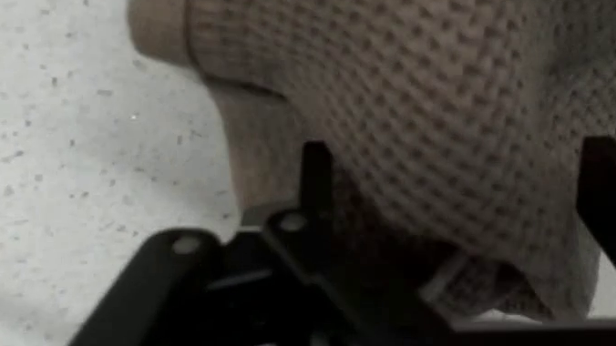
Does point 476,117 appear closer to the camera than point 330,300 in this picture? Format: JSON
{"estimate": false}
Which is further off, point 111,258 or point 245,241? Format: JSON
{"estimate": "point 111,258"}
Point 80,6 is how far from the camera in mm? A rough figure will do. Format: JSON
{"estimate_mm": 192}
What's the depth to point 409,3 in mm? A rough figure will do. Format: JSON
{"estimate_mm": 128}
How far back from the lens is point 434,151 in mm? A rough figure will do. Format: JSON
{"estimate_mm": 133}
